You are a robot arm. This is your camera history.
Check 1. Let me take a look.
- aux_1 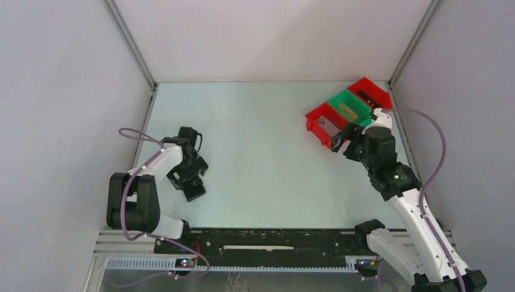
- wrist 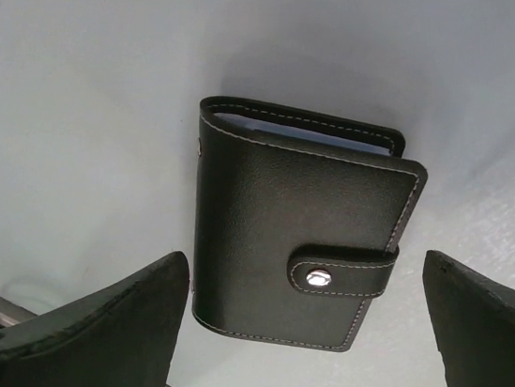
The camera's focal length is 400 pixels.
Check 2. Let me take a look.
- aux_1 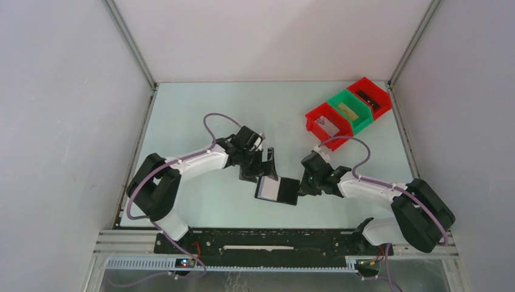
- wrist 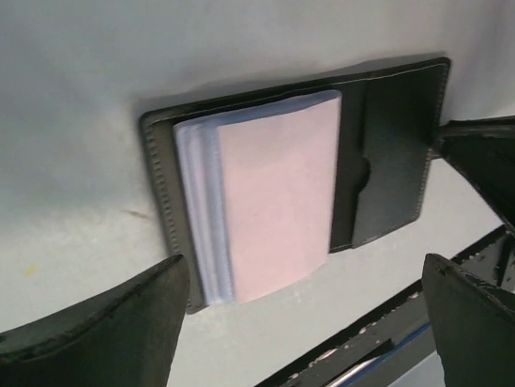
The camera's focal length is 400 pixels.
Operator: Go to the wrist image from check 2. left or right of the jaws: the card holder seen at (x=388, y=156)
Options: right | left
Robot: right
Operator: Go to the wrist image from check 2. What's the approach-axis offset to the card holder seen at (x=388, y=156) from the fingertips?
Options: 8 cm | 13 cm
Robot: 8 cm
